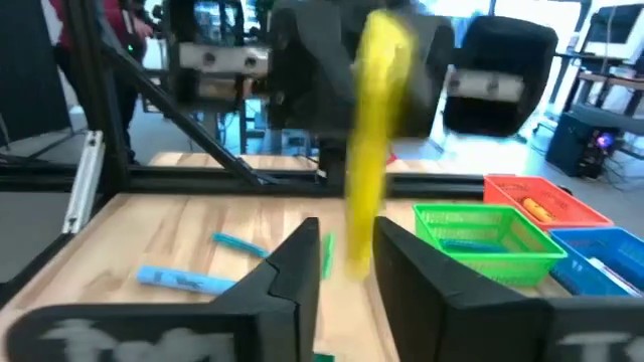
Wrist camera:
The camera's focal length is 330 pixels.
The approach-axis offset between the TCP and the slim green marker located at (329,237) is 30.7 centimetres.
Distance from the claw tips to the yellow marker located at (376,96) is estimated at 4.5 centimetres.
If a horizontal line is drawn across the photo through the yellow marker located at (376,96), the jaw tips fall below it.
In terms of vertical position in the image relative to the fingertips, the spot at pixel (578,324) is further down.
